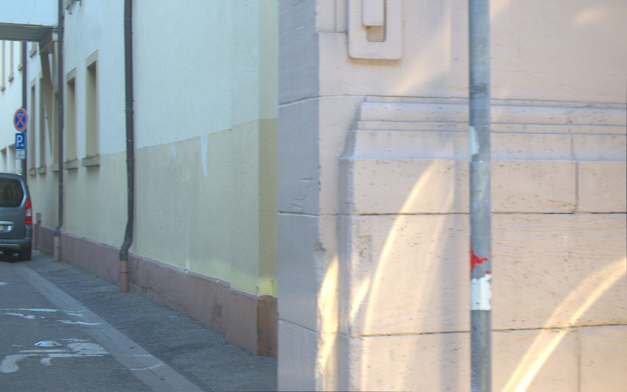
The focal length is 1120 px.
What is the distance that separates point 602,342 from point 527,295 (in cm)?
34

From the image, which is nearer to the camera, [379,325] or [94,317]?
[379,325]

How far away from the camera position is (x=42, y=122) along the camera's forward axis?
92.8 feet

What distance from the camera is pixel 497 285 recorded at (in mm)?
3312

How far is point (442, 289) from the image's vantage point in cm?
328

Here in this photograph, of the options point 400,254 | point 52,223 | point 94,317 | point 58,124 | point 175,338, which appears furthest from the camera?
point 52,223

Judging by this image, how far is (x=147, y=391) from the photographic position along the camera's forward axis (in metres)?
7.08

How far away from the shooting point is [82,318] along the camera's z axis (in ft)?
36.2

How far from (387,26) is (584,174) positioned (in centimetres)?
76

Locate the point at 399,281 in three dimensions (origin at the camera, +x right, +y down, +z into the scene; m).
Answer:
(0.25, 0.26, 3.24)

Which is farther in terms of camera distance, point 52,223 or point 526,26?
point 52,223

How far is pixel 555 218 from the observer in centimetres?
342

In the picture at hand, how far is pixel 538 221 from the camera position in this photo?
3352 mm

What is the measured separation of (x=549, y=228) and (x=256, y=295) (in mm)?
5193

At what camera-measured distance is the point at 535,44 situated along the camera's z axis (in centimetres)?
350

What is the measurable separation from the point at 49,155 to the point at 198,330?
17.7 m

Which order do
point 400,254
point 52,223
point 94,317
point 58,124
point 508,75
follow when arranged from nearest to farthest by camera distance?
point 400,254 < point 508,75 < point 94,317 < point 58,124 < point 52,223

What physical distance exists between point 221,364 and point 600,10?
5011 millimetres

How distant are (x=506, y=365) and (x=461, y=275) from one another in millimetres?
302

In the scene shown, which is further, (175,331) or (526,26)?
(175,331)

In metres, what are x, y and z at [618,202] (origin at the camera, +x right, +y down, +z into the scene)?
(0.95, 0.03, 3.47)

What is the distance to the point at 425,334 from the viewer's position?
10.7ft

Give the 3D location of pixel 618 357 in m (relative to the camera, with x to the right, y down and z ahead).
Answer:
(0.95, 0.51, 3.45)
